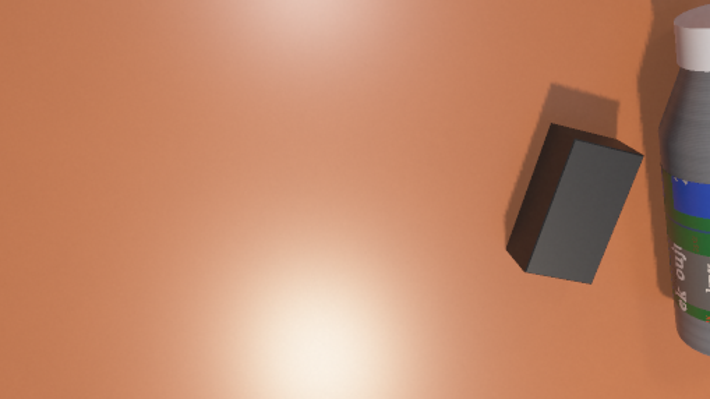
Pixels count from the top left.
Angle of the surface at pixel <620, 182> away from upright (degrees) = 90
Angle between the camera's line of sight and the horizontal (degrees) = 67
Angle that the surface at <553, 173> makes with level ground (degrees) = 89
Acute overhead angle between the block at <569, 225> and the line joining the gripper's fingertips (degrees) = 74
